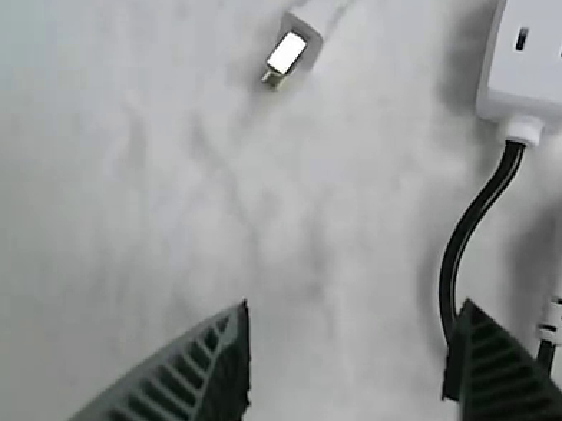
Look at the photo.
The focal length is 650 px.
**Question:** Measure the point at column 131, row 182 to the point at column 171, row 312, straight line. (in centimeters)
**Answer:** Somewhere around 4 centimeters.

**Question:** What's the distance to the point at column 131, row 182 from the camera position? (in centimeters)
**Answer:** Somewhere near 18 centimeters.

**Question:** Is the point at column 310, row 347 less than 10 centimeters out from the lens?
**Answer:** no

